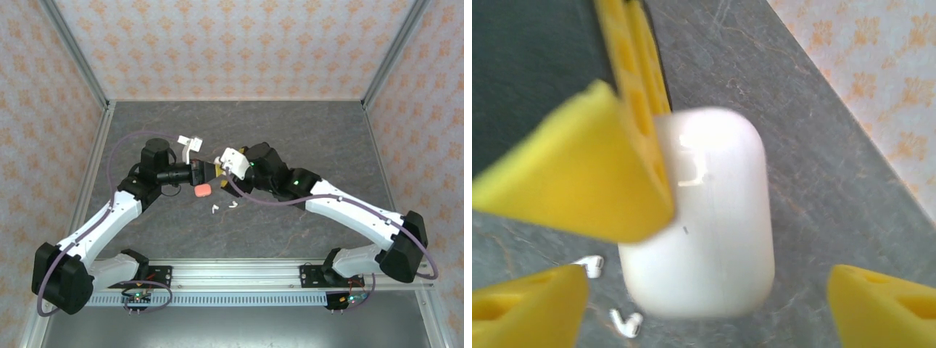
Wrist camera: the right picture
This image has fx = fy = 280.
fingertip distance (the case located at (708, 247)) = 2.6 centimeters
